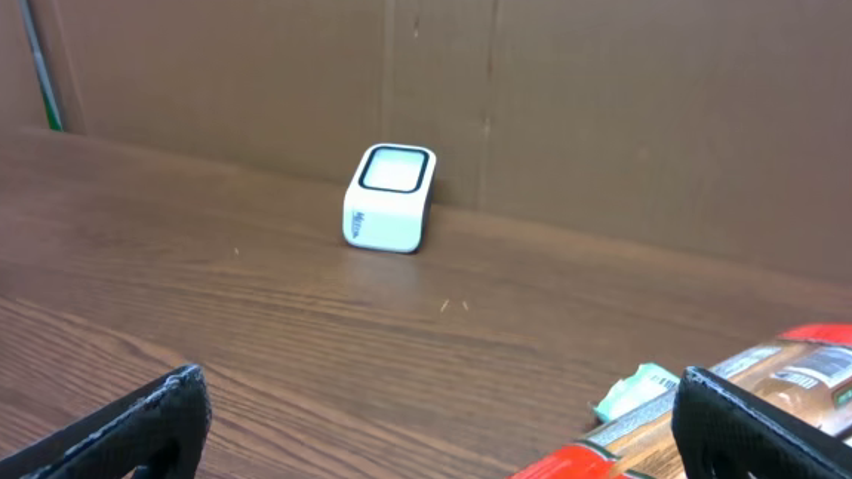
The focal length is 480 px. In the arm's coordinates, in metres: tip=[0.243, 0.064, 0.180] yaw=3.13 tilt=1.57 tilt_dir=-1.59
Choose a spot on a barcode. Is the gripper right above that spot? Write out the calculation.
Barcode: pixel (833, 364)
Where the gripper would land: below the image
Offset right in the image ≈ 0.244 m
Offset up in the image ≈ 0.151 m
Image right, in the arm's axes = (cos(yaw), sin(yaw)) = (cos(3.13), sin(3.13)) = (-1.000, 0.012)
Image up, in the arm's axes = (-sin(yaw), cos(yaw)) = (-0.012, -1.000)
Move = offset right × image right + offset up × image up = 0.244 × (-1.000, 0.012) + 0.151 × (-0.012, -1.000) = (-0.246, -0.148) m
New position = tip + move = (0.243, 0.064) + (-0.246, -0.148) = (-0.003, -0.084) m
Distance to move = √((-0.246)² + (-0.148)²) = 0.287 m
Lined up (within 0.02 m)? 0.287 ≥ 0.02, so no
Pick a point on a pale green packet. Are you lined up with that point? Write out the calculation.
Pale green packet: pixel (652, 380)
Where the gripper would land: below the image
Offset right in the image ≈ 0.166 m
Offset up in the image ≈ 0.193 m
Image right, in the arm's axes = (cos(yaw), sin(yaw)) = (cos(3.13), sin(3.13)) = (-1.000, 0.012)
Image up, in the arm's axes = (-sin(yaw), cos(yaw)) = (-0.012, -1.000)
Move = offset right × image right + offset up × image up = 0.166 × (-1.000, 0.012) + 0.193 × (-0.012, -1.000) = (-0.168, -0.191) m
New position = tip + move = (0.243, 0.064) + (-0.168, -0.191) = (0.075, -0.127) m
Distance to move = √((-0.168)² + (-0.191)²) = 0.254 m
Lined up (within 0.02 m)? 0.254 ≥ 0.02, so no
